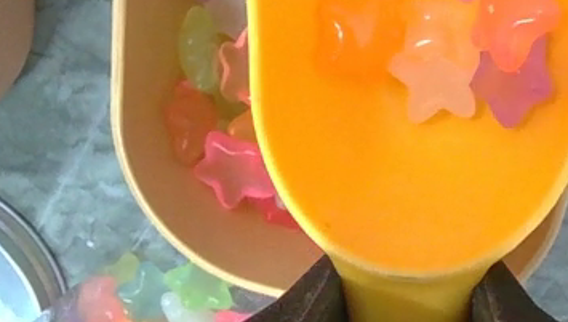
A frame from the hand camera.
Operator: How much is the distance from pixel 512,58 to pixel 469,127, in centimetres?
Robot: That's roughly 1.5 cm.
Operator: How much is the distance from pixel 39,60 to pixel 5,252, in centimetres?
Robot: That's roughly 6.2 cm.
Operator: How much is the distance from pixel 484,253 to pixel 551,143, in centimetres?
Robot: That's roughly 2.3 cm.
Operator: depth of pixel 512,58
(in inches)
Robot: It's roughly 4.7 in from the lens.
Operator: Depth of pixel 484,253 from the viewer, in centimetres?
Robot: Maybe 11.6 cm.
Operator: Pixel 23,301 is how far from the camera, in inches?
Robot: Close to 9.6 in.
